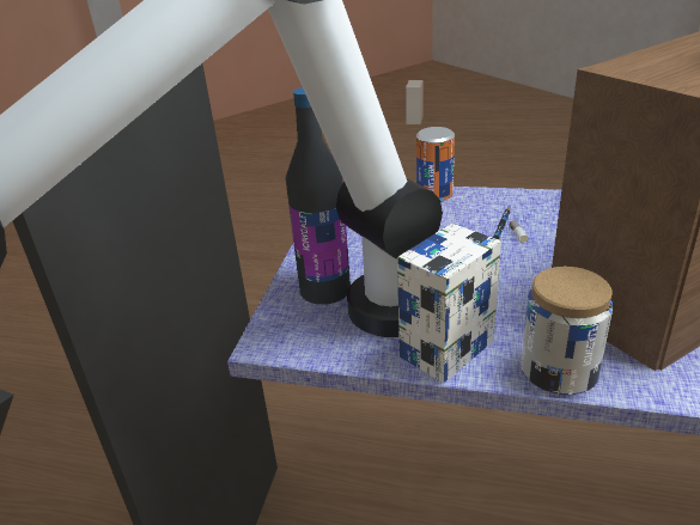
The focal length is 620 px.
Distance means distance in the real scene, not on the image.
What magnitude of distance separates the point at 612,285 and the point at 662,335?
7.6 cm

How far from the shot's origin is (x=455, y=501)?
1.675m

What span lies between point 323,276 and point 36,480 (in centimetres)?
143.0

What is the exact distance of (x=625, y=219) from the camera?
70.4 cm

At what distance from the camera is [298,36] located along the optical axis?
23.05 inches

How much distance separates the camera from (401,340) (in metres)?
0.769

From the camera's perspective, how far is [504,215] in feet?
3.450

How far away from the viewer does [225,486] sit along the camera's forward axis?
4.640 feet

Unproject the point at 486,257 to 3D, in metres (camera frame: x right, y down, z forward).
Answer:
(0.153, -0.006, 0.710)

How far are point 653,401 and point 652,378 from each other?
0.122 feet

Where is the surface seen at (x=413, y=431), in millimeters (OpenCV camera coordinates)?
(188, 505, 1882)

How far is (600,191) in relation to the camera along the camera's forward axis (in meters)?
0.720

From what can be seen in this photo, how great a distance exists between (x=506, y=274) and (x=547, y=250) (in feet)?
0.310

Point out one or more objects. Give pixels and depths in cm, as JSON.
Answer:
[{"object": "box", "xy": [448, 299], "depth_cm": 68.1}]

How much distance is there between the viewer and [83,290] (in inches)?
33.46
